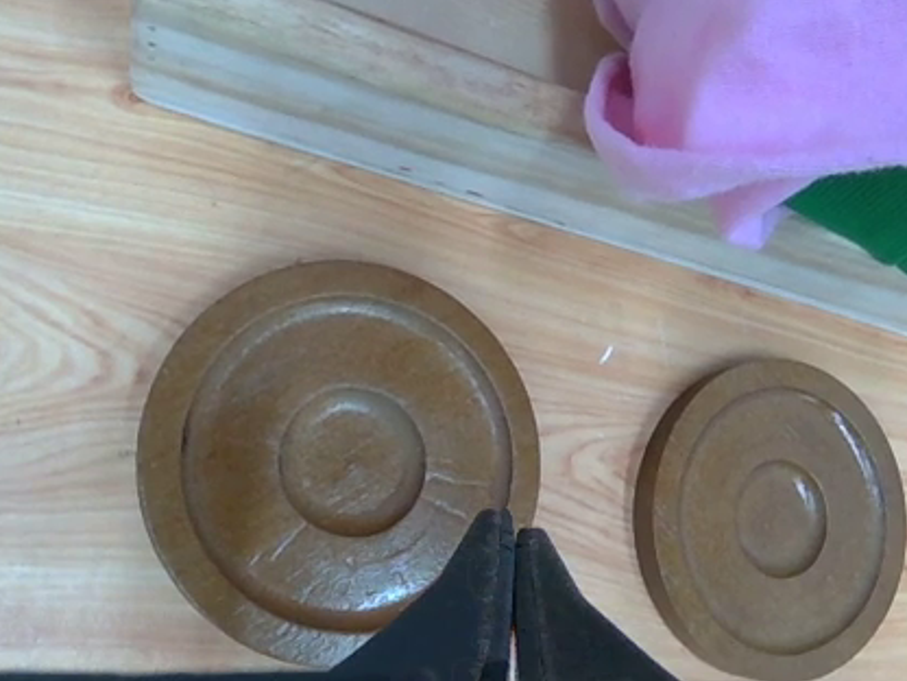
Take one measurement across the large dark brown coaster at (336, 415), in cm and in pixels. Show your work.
Real size ≈ 10.6 cm
Edge pixels: (166, 565), (484, 327)
Size in pixels = √((484 − 166)² + (565 − 327)²) = 397 px
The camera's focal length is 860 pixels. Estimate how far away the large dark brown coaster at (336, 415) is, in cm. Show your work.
Depth = focal length × real size / size in pixels = 860 × 10.6 / 397 = 23.0 cm
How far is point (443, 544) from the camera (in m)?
0.240
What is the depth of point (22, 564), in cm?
20.4
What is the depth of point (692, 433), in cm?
27.5
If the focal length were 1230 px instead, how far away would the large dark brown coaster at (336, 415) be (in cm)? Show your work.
Depth = focal length × real size / size in pixels = 1230 × 10.6 / 397 = 32.8 cm
